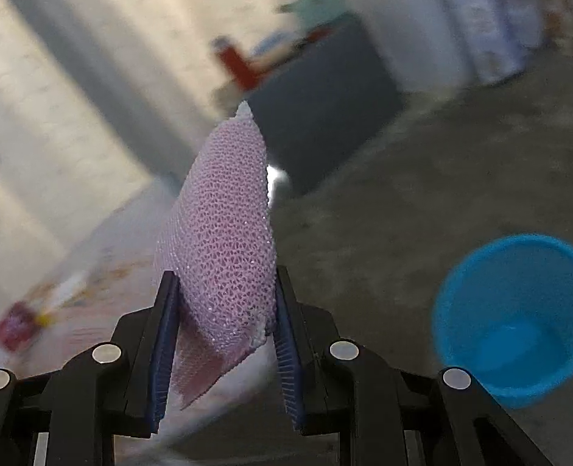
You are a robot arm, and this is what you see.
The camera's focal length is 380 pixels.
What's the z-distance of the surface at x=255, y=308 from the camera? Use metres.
0.102
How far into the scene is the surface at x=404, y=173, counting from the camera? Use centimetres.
106.5
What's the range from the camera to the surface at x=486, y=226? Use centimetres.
78.9
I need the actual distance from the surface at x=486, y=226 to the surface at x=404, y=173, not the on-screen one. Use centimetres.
34.2
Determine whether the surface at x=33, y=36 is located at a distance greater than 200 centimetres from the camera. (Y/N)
N.
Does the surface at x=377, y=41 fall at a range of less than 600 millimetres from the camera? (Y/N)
N.
